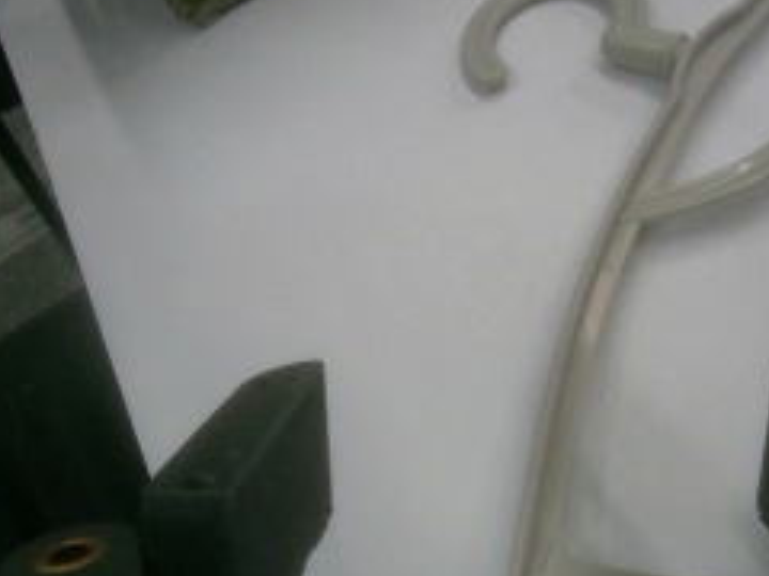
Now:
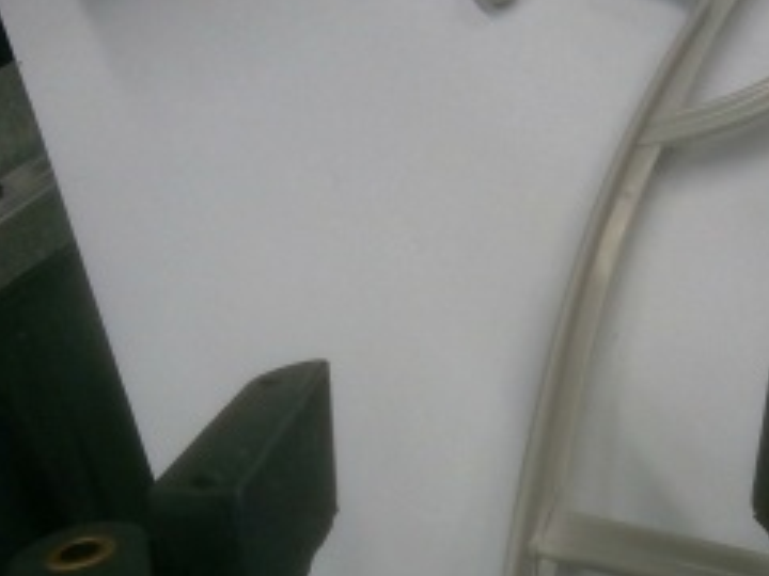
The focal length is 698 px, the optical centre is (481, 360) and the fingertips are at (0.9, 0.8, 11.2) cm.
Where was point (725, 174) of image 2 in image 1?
[699, 248]
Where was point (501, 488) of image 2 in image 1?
[498, 535]
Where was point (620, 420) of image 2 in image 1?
[608, 473]
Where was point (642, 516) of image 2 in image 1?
[631, 562]
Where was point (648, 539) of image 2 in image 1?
out of view
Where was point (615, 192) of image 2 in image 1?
[600, 263]
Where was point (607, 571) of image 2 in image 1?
out of view
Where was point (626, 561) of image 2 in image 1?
out of view
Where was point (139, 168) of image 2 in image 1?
[151, 229]
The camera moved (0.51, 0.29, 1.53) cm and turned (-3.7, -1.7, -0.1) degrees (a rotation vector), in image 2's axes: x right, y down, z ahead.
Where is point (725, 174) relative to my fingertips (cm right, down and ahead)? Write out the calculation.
In image 1: (699, 248)
Lens distortion: small
Corrected for the turn = (699, 248) rotated by (3.7, 1.7, 0.1) degrees = (725, 200)
Shift in y = 200 - 174 = 26 px
Pixels from centre = 200 - 360 = -160 px
Depth = (focal length * move down - pixels from centre * move ahead) / shift = (698 * 0.29 - (-160) * 1.53) / 26 = (202.42 - (-244.8)) / 26 = 447.22 / 26 = 17.2 cm
Right of the camera = (x - centre x) * depth / focal length = (725 - 481) * 17.2 / 698 = 6.0 cm
Down from the camera = (y - centre y) * depth / focal length = (174 - 360) * 17.2 / 698 = -4.6 cm
Offset = (right, down, depth) - fingertips = (6.0, -4.6, 17.2) - (0.9, 0.8, 11.2) = (5.1, -5.4, 6.0) cm
Between the fingers? no
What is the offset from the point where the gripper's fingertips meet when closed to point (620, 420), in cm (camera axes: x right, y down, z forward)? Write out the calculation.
In image 1: (608, 473)
Lens distortion: small
Corrected for the turn = (608, 473) rotated by (3.7, 1.7, 0.1) degrees = (628, 428)
Shift in x = 628 - 620 = 8 px, too small to triangulate
Depth ~ 15.8 cm
Right of the camera = (x - centre x) * depth / focal length = (620 - 481) * 15.8 / 698 = 3.1 cm
Down from the camera = (y - centre y) * depth / focal length = (420 - 360) * 15.8 / 698 = 1.4 cm
Offset = (right, down, depth) - fingertips = (3.1, 1.4, 15.8) - (0.9, 0.8, 11.2) = (2.2, 0.6, 4.6) cm
Between the fingers? no
